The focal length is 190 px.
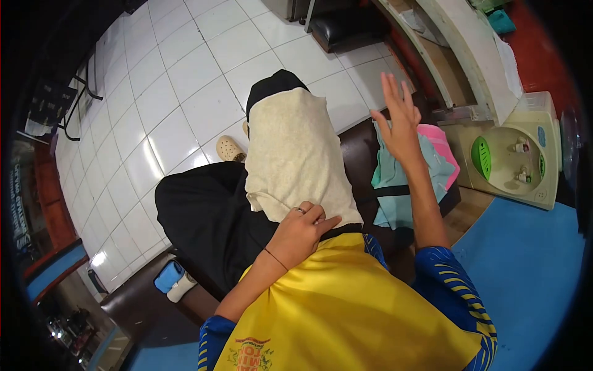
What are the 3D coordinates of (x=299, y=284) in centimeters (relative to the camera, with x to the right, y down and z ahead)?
(-0.2, 14.4, 26.6)

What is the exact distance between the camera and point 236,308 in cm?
27.9

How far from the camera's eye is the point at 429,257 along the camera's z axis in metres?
0.24

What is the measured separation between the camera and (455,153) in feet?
1.89

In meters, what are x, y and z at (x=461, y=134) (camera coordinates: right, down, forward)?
(0.599, -0.209, 0.494)

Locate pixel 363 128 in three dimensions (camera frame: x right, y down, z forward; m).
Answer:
(0.159, -0.158, 0.447)

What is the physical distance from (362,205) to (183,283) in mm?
549

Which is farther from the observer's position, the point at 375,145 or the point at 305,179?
the point at 375,145

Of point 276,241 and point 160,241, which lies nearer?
point 276,241

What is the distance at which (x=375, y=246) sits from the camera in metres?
0.37

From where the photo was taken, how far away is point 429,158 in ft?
1.36

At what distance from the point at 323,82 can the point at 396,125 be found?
774 mm

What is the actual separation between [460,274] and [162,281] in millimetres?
720

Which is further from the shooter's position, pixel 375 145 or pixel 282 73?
pixel 282 73

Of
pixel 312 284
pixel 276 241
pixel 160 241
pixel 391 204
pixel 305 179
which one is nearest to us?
pixel 312 284

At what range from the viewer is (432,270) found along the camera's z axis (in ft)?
0.73

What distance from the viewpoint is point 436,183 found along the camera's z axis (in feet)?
1.40

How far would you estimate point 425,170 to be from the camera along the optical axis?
0.27 meters

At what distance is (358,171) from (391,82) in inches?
9.08

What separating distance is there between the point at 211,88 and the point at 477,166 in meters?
1.31

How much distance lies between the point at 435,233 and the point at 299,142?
0.976 feet

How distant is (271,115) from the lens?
35.7cm

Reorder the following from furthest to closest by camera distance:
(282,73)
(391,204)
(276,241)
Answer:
(282,73)
(391,204)
(276,241)
